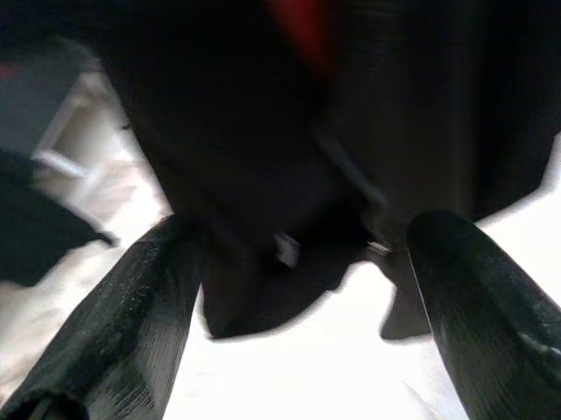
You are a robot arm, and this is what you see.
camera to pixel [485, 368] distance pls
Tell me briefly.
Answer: 64 millimetres or so.
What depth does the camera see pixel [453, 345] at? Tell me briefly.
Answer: 73 millimetres.
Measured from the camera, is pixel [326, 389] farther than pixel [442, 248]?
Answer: yes
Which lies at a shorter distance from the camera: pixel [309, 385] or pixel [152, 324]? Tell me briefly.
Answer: Should be pixel [152, 324].
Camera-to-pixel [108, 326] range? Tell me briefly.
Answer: 56 millimetres.
